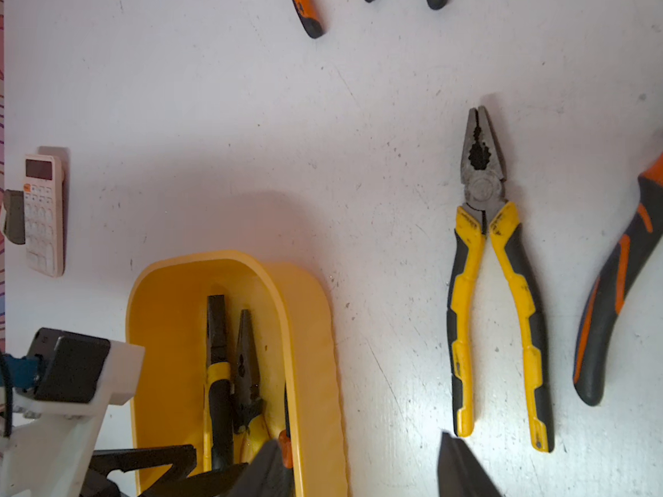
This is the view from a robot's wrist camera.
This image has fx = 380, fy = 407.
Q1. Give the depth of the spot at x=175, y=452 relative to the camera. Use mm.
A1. 304 mm.

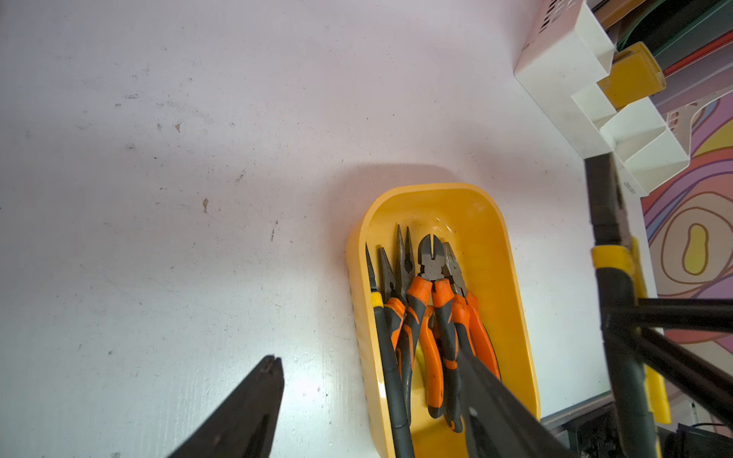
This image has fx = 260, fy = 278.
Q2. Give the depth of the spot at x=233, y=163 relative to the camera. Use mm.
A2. 222 mm.

